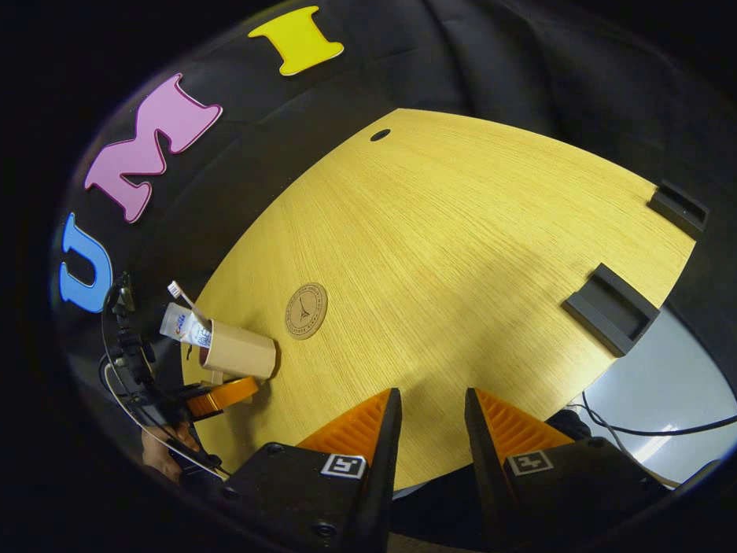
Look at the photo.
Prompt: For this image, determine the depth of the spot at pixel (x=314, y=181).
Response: 58.6 centimeters

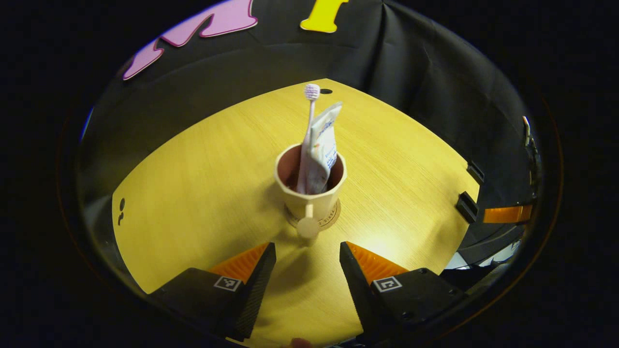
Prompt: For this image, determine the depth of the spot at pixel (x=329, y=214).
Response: 23.8 centimeters

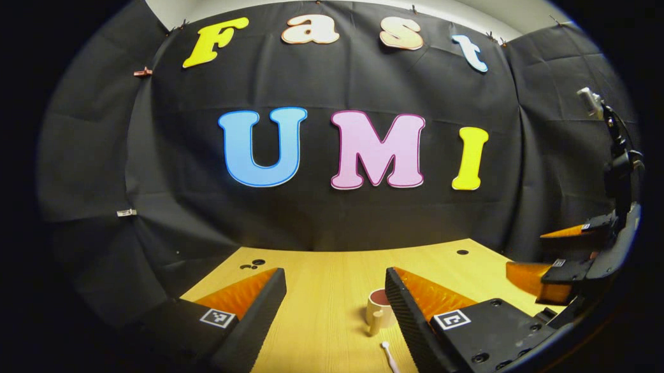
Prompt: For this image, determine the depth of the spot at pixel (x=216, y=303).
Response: 8.5 centimeters

